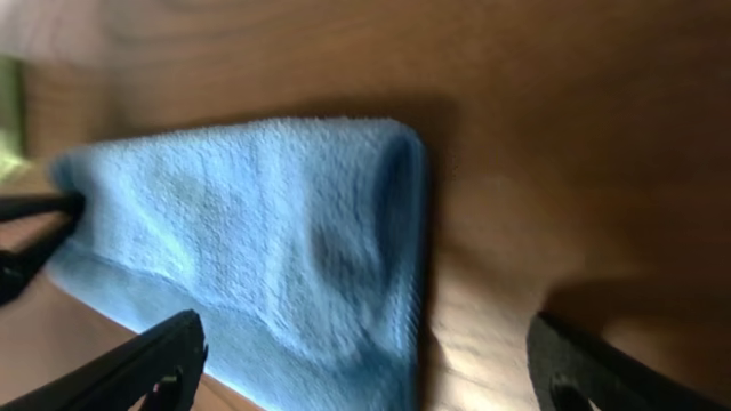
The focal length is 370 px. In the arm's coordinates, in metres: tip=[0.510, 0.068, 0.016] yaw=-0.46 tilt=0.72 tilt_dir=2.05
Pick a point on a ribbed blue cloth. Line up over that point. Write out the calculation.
Ribbed blue cloth: pixel (252, 222)
Spot straight below the gripper: (404, 315)
Gap right in the image ≈ -0.067 m
Gap up in the image ≈ 0.025 m
Image right, in the arm's axes = (cos(yaw), sin(yaw)) = (cos(-0.46), sin(-0.46)) = (0.896, -0.444)
Image up, in the arm's axes = (-sin(yaw), cos(yaw)) = (0.444, 0.896)
Move = gap right × image right + gap up × image up = -0.067 × (0.896, -0.444) + 0.025 × (0.444, 0.896) = (-0.049, 0.052) m
New position = tip + move = (0.510, 0.068) + (-0.049, 0.052) = (0.461, 0.120) m
Length of the move = √((-0.049)² + 0.052²) = 0.071 m
Lined up before the move (within 0.02 m)? 0.071 ≥ 0.02, so no
